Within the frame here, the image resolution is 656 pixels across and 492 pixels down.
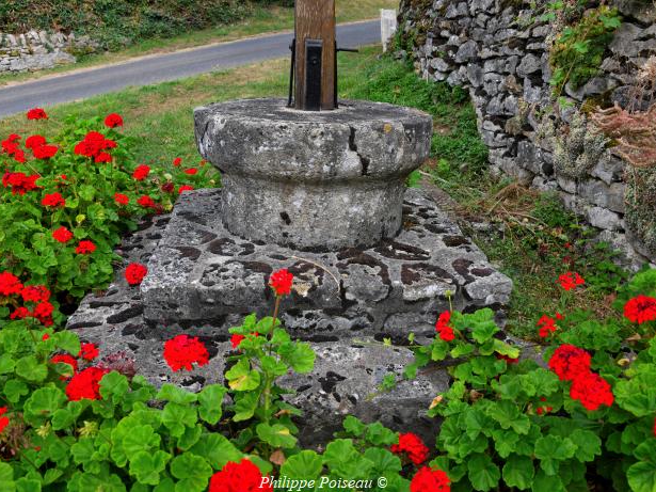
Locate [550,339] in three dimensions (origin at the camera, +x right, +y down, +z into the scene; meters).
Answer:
(1.04, 0.44, 2.74)

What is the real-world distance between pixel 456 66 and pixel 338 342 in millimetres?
4796

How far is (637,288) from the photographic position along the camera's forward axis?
2.22m

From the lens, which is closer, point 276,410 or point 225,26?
point 276,410

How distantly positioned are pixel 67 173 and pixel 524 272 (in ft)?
9.46

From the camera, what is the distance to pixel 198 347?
174 cm

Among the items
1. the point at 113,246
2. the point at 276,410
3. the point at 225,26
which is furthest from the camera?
the point at 225,26

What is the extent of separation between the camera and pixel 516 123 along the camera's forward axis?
5.01 metres

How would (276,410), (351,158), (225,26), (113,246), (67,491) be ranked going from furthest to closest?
(225,26)
(113,246)
(351,158)
(276,410)
(67,491)

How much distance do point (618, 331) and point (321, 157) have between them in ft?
4.65

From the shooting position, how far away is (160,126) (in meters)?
7.68

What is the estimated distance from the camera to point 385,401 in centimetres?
233

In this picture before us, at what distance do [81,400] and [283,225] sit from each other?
1.41 metres

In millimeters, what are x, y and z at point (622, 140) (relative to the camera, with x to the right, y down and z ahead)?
(1673, -600, 3333)

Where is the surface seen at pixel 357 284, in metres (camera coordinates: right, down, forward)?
(0.13, 0.17, 2.63)

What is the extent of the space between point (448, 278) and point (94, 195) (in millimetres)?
2074

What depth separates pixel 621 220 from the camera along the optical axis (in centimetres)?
375

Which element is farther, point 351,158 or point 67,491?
point 351,158

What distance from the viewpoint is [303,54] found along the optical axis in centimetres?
293

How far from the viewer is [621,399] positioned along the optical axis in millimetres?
1651

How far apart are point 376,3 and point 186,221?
22.2 meters

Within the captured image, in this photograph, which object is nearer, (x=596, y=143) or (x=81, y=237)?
(x=81, y=237)

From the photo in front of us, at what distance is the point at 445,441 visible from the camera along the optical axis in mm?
1804
